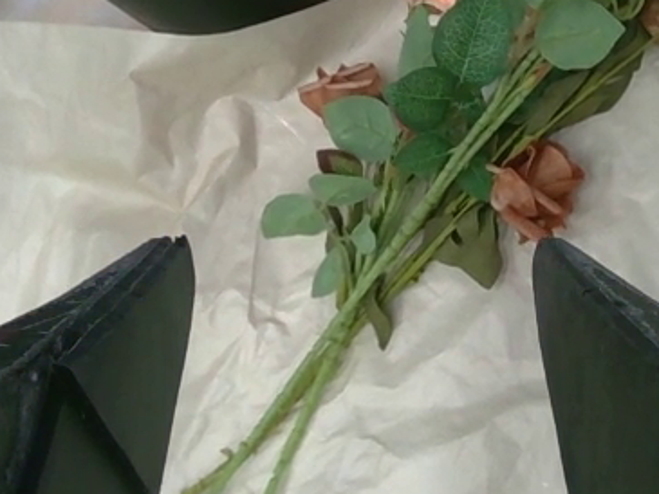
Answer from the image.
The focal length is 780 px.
To end up at the paper at pixel (103, 137), should the brown rose at pixel (538, 179) be nudged left or right?
left
Is the brown rose at pixel (538, 179) under 0.019 m wide?
no
